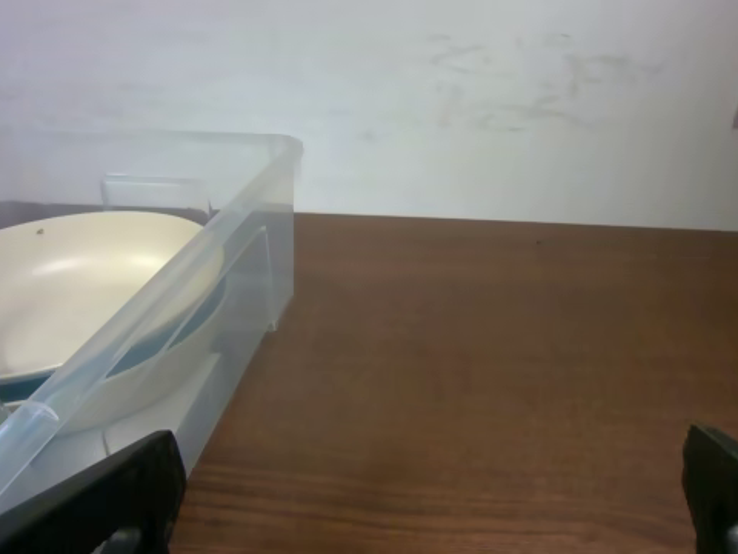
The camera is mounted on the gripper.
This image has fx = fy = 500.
Tell me whether the jaws would still fall short of the round cream shallow bowl located at [34, 282] once pushed 0.49 meters along their axis.
Answer:
No
Does the end effector need a leftward or rightward shift to align with the round cream shallow bowl located at [34, 282]?
Answer:
Left
